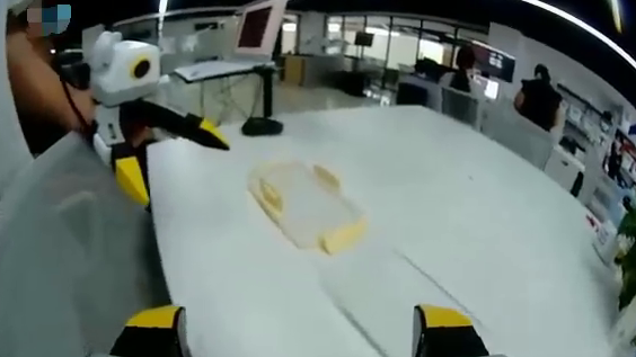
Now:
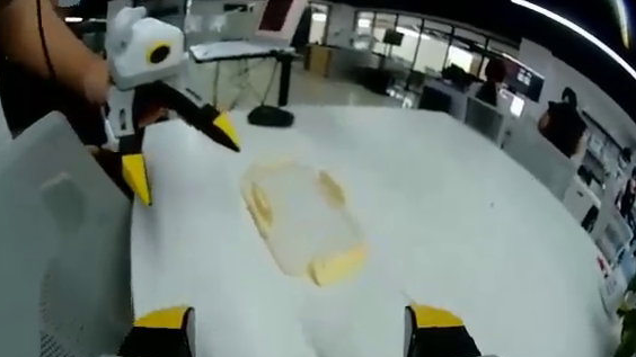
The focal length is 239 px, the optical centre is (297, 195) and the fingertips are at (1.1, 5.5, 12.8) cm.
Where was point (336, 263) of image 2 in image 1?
[341, 235]
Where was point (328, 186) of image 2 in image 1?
[324, 176]
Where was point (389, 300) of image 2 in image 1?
[392, 262]
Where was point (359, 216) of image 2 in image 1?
[355, 198]
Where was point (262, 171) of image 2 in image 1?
[264, 170]
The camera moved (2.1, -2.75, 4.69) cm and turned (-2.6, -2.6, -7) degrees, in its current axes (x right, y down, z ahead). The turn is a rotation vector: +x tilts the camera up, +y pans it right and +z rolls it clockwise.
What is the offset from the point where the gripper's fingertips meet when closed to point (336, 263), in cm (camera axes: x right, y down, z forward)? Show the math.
Match in image 1: (341, 235)
Lens distortion: small
Without the rotation = (341, 235) rotated by (2.6, 2.6, 7) degrees = (347, 230)
Disparity in y = 230 - 263 = -33 px
Pixels from centre = 230 - 195 = 35 px
Depth = (focal length × move down - pixels from centre × move ahead) / disparity = (239 × (-2.75) - 35 × 4.69) / (-33) = (-657.25 - 164.15) / (-33) = -821.4 / (-33) = 24.9 cm
Right of the camera ≈ 4.1 cm
Down from the camera ≈ 7.3 cm
Offset = (right, down, depth) - fingertips = (4.1, 7.3, 24.9) - (1.1, 5.5, 12.8) = (3.0, 1.8, 12.1) cm
Would closing now pinch that exact spot? no
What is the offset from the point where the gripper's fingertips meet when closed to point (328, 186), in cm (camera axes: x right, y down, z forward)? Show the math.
Match in image 1: (324, 176)
Lens distortion: small
Without the rotation = (324, 176) rotated by (2.6, 2.6, 7) degrees = (338, 169)
Disparity in y = 169 - 186 = -17 px
Pixels from centre = 169 - 195 = -26 px
Depth = (focal length × move down - pixels from centre × move ahead) / disparity = (239 × (-2.75) - (-26) × 4.69) / (-17) = (-657.25 - (-121.94)) / (-17) = -535.31 / (-17) = 31.5 cm
Right of the camera = (x - centre x) × depth / focal length = (328 - 297) × 31.5 / 239 = 4.1 cm
Down from the camera = (y - centre y) × depth / focal length = (186 - 195) × 31.5 / 239 = -1.2 cm
Offset = (right, down, depth) - fingertips = (4.1, -1.2, 31.5) - (1.1, 5.5, 12.8) = (3.0, -6.7, 18.7) cm
Would closing now pinch that exact spot? no
